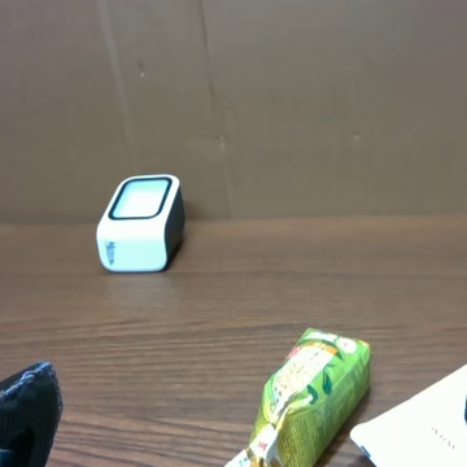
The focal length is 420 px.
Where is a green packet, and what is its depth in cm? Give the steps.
Location: (314, 388)
Endpoints: (266, 383), (336, 432)
Size in pixels = √((336 - 266)² + (432 - 383)²) = 85 px
Physical size ≈ 5.6 cm
Depth = focal length · physical size / size in pixels = 420 · 5.6 / 85 = 27.7 cm
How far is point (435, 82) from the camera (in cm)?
52.6
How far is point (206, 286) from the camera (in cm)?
48.6
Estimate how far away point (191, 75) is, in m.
0.572
